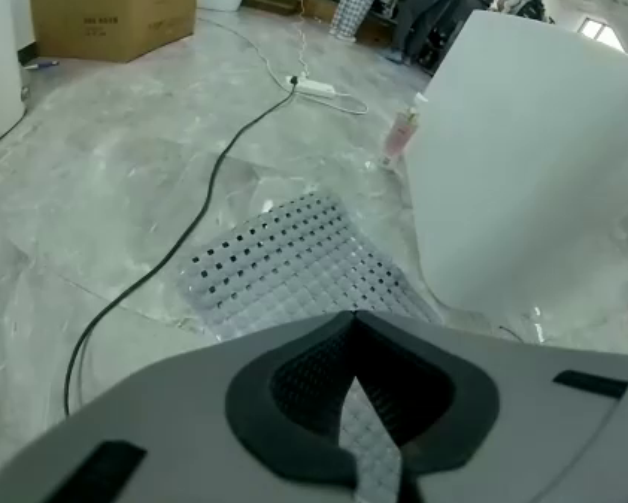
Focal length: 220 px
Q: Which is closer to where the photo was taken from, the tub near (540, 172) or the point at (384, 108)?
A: tub near (540, 172)
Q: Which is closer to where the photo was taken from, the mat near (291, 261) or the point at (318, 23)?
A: mat near (291, 261)
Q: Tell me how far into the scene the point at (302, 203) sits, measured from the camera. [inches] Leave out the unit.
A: 20.2
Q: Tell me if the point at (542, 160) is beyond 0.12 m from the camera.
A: Yep.
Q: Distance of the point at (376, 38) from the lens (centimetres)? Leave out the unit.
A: 201.2
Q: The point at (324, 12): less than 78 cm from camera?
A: Nope.
